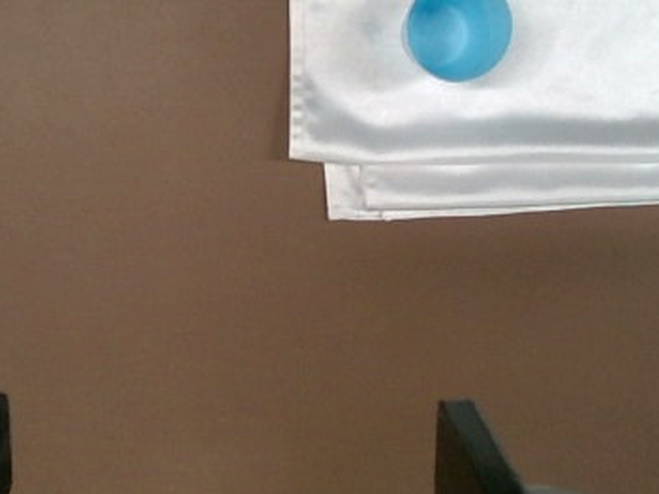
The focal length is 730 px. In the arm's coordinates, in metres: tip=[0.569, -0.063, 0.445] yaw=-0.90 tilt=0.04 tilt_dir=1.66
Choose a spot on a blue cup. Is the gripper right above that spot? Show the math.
Blue cup: pixel (459, 19)
Going straight down, the gripper lands at: (276, 196)
Gap right in the picture ≈ 0.140 m
Gap up in the picture ≈ 0.136 m
Picture right, in the arm's axes = (cos(yaw), sin(yaw)) = (cos(-0.90), sin(-0.90)) = (0.622, -0.783)
Picture up, in the arm's axes = (-sin(yaw), cos(yaw)) = (0.783, 0.622)
Move = gap right × picture right + gap up × picture up = 0.140 × (0.622, -0.783) + 0.136 × (0.783, 0.622) = (0.194, -0.025) m
Target = tip + move = (0.569, -0.063) + (0.194, -0.025) = (0.763, -0.088) m
Length of the move = √(0.194² + (-0.025)²) = 0.196 m
Lined up (within 0.02 m)? 0.196 ≥ 0.02, so no
